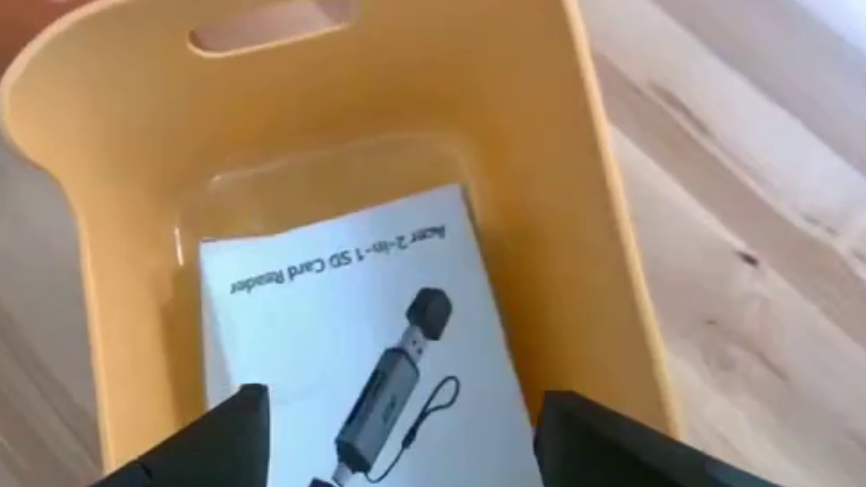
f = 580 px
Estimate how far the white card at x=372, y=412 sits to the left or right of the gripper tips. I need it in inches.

left: 0.2 inches

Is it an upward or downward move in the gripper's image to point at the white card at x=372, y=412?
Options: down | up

down

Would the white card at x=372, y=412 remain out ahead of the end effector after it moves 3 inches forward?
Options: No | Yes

No

